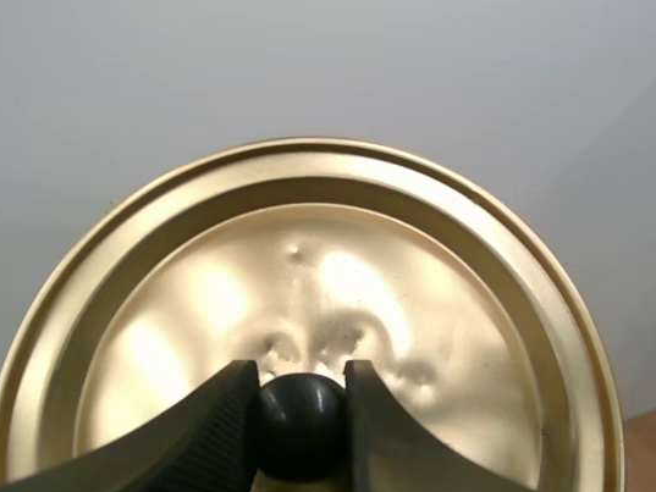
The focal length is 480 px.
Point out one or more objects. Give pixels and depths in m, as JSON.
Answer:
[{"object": "lid", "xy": [444, 287], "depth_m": 0.151}]

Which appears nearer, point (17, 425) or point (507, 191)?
point (17, 425)

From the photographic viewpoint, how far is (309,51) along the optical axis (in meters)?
0.39

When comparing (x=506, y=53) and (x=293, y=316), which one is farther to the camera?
(x=506, y=53)

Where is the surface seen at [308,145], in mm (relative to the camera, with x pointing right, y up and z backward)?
(-6, 33, -157)

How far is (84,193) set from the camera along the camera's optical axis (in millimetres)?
381

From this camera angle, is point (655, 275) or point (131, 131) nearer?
point (131, 131)

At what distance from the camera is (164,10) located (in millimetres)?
354

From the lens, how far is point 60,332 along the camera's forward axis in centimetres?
14.1

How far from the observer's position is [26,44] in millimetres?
339

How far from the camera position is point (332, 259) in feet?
0.51

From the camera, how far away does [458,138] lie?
0.46 m

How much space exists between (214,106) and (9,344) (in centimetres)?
26.0

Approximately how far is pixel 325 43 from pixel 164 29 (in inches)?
4.86

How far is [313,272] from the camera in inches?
6.06

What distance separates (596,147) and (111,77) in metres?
0.47

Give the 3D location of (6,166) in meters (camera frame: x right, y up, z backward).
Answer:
(-0.235, 0.058, -0.360)

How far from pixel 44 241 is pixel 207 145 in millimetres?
147
